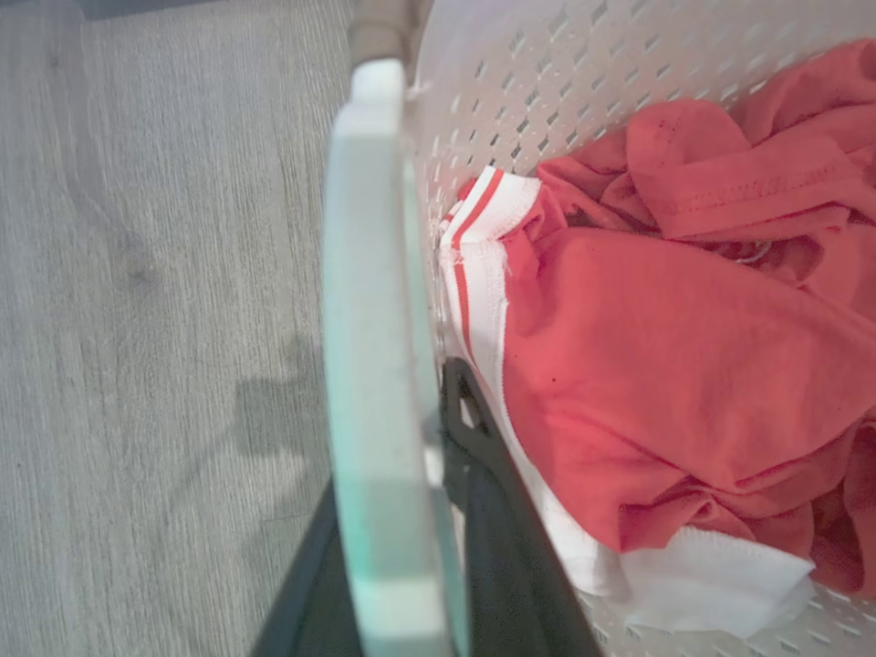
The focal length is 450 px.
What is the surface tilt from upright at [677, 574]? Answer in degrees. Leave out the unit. 78
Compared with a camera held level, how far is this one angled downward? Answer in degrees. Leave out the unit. 86
